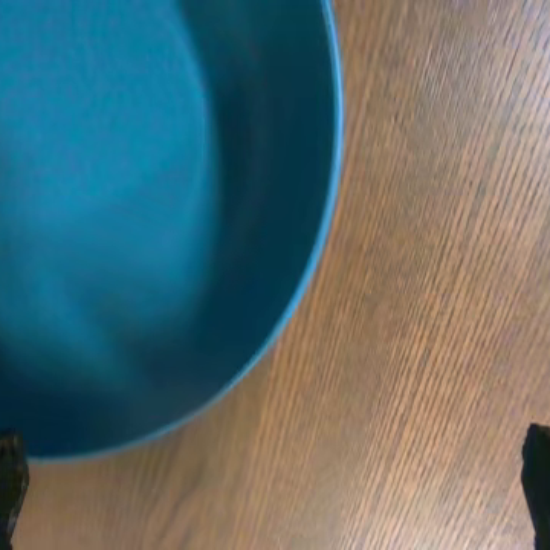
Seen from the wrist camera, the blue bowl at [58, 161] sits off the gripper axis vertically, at 3cm up.
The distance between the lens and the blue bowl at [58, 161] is 17cm.
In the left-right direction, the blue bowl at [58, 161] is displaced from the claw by 7cm to the left.
